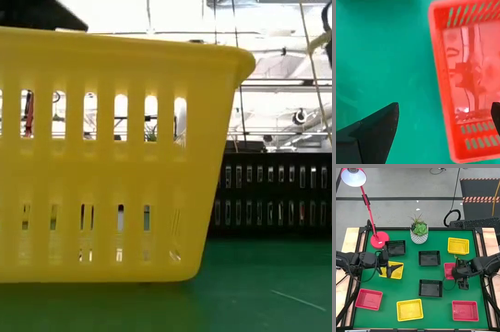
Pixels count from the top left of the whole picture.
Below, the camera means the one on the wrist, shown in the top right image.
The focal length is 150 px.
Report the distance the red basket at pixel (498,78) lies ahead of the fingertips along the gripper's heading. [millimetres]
78 mm
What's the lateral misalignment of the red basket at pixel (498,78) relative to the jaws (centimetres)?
7.4 cm to the right
